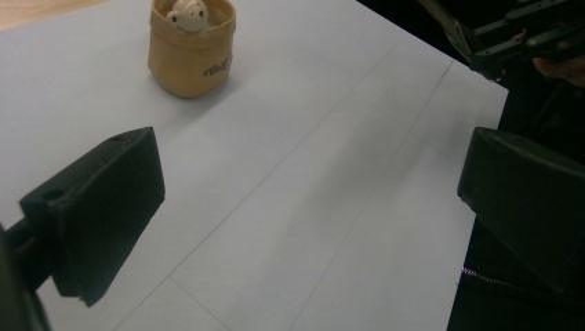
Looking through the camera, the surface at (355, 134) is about 35.0 cm away.
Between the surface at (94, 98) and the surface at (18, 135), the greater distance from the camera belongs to the surface at (94, 98).
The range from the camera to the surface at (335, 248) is 26.2 cm.
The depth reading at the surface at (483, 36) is 29.2 cm.
